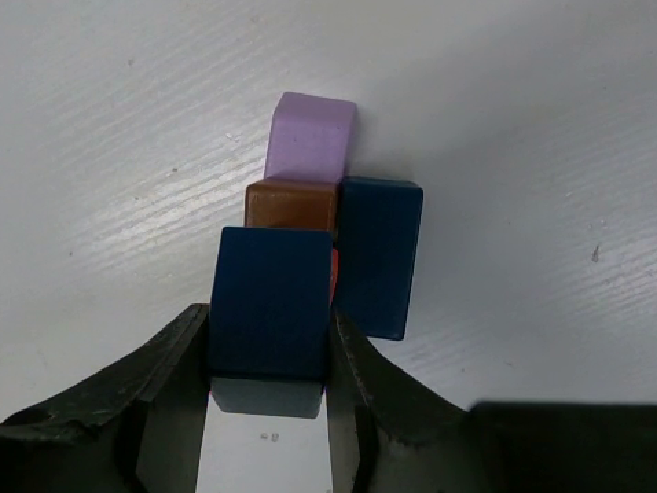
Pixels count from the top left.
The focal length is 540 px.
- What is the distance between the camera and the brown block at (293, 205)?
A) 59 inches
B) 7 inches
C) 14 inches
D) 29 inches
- B)
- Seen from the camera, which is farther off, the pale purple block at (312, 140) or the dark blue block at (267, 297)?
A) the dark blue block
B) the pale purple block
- B)
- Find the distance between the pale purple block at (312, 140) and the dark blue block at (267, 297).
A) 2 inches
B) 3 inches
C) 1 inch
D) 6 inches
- B)
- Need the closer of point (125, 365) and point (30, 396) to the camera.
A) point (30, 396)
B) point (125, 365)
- B)
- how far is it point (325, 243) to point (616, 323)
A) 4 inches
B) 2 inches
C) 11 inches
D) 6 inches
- D)
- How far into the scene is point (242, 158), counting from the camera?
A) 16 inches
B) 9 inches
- B)
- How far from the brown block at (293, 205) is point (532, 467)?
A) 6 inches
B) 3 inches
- A)
